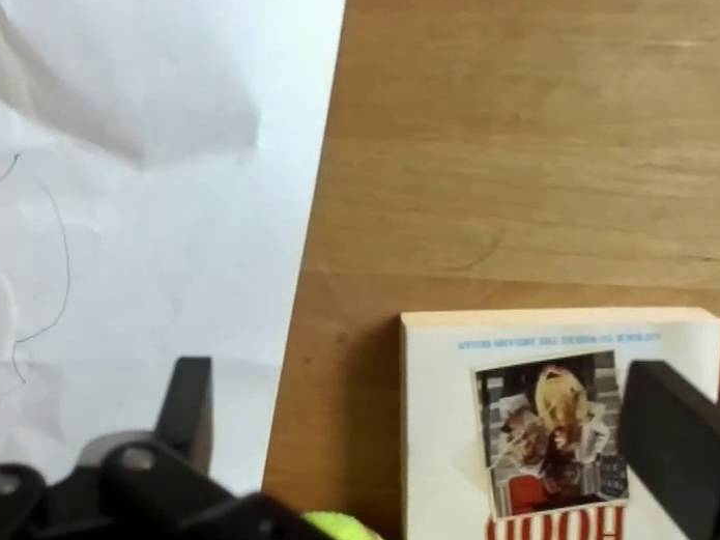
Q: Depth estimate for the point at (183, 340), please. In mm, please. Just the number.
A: 274
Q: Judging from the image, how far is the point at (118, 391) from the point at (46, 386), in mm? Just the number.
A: 28
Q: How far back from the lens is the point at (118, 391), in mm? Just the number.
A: 276
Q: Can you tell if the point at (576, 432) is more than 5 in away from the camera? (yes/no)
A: Yes.
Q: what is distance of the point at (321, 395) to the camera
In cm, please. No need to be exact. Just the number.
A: 28
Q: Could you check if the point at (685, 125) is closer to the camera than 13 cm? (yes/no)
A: No.
